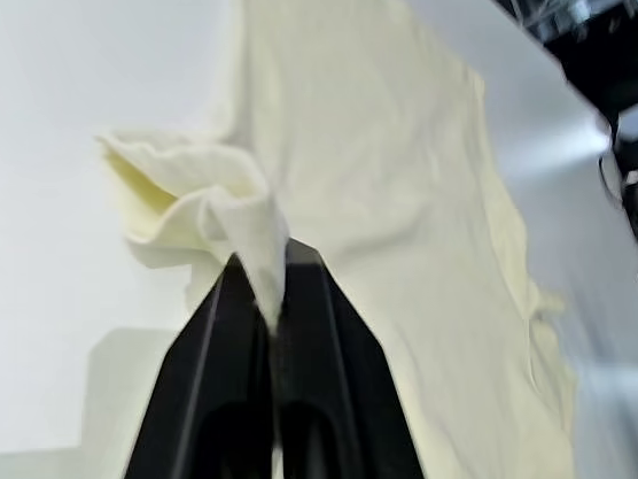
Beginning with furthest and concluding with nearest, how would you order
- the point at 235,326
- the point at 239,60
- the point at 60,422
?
the point at 239,60
the point at 60,422
the point at 235,326

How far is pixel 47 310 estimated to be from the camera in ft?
0.366

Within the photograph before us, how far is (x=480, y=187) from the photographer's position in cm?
34.3

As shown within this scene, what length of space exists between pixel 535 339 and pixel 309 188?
0.254 meters

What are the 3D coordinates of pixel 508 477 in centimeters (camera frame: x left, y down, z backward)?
(-12.4, 15.6, -23.3)

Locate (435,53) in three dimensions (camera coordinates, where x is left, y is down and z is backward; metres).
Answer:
(-0.120, -0.192, -0.367)

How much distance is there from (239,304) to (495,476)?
24.8 centimetres

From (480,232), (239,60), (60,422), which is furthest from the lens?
(480,232)

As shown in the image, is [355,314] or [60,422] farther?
[60,422]

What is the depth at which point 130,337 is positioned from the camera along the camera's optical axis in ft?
0.402

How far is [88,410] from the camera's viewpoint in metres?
0.111

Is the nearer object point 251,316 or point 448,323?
point 251,316

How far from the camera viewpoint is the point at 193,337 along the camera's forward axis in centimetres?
5.9

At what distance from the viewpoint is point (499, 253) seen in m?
0.323

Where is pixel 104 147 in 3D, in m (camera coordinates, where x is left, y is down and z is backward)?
(0.081, -0.035, -0.129)

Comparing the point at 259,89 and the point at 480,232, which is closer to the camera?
the point at 259,89

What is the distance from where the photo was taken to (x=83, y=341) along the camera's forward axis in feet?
0.377

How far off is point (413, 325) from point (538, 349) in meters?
0.167

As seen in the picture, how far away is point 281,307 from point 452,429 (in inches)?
7.92

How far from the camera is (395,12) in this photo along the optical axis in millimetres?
337

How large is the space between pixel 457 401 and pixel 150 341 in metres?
0.192

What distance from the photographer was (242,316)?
6.0 centimetres

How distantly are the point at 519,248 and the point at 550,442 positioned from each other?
0.165 metres
